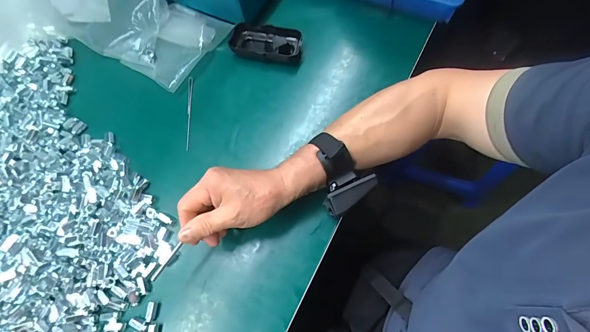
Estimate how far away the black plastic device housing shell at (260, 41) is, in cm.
49.2
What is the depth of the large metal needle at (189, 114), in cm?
47.3
